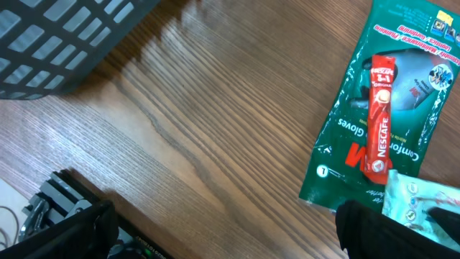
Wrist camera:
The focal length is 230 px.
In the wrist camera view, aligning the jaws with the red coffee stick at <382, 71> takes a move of 0.185 m right and 0.012 m up.
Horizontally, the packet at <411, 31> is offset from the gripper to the right.
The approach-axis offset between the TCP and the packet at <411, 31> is 0.242 m.
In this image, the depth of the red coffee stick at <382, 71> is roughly 0.282 m.
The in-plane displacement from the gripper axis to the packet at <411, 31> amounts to 0.225 m right and 0.056 m up.
